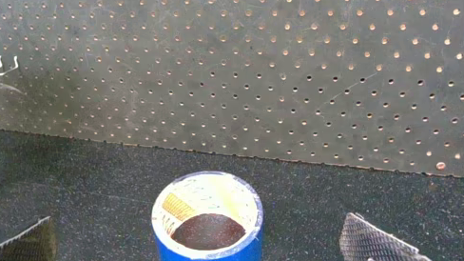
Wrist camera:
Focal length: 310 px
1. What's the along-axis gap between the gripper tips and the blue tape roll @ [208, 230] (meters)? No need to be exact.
about 0.14 meters
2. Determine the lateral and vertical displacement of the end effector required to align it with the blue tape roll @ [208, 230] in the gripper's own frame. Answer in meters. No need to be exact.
right by 0.01 meters, down by 0.15 meters
